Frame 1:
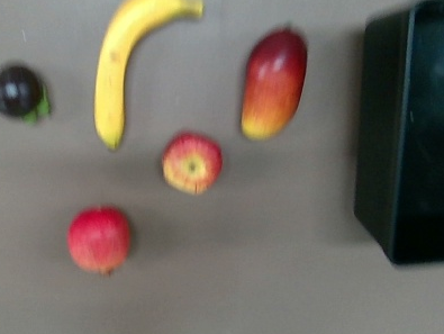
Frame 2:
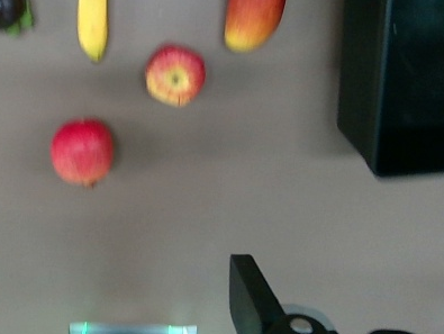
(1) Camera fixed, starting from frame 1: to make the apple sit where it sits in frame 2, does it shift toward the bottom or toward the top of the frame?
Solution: toward the top
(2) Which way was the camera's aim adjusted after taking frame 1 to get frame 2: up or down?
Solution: down
